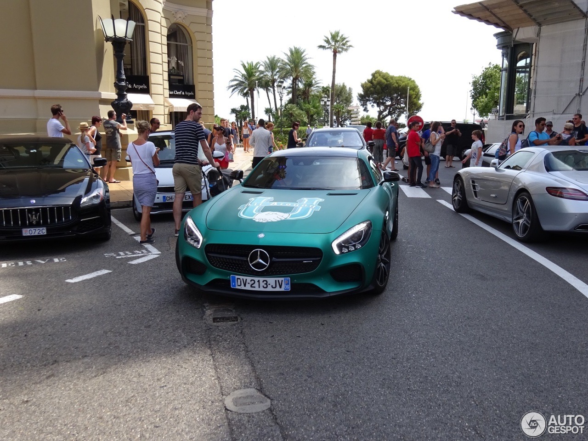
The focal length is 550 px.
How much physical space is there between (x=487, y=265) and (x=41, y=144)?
678 cm

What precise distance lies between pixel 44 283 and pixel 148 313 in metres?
1.68

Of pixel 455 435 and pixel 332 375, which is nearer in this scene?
pixel 455 435

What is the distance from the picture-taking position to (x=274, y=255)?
460 centimetres

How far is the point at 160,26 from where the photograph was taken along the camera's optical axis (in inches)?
845

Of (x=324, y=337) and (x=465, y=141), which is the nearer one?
(x=324, y=337)

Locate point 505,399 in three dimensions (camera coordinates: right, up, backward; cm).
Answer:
(124, -105, -322)

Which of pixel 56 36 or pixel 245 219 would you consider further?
pixel 56 36

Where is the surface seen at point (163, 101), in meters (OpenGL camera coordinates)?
(-5.52, 5.04, -23.16)

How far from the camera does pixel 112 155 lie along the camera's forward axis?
1464 cm

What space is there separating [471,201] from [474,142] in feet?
20.2

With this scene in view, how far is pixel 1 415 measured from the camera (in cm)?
304

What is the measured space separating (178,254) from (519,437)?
10.7ft

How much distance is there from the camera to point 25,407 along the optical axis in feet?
10.2

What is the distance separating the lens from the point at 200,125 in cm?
780

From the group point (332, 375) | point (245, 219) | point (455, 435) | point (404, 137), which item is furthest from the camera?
point (404, 137)

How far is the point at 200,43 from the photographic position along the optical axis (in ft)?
93.7

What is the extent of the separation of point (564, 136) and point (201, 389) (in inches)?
469

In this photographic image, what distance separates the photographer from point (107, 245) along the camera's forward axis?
768cm

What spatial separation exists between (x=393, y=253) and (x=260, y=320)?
2937mm

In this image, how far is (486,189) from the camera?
9.24 meters

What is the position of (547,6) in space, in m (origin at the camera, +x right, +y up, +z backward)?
(12.18, 10.30, -26.34)

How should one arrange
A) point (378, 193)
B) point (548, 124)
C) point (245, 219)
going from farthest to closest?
point (548, 124), point (378, 193), point (245, 219)
